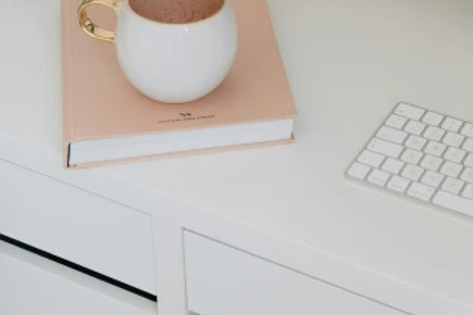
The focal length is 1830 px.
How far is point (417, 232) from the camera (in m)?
1.41
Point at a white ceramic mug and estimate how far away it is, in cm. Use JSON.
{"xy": [170, 35], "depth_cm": 146.3}
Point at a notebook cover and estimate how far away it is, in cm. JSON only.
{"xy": [145, 115], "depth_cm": 148.8}
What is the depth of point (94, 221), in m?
1.50
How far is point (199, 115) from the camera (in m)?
1.49
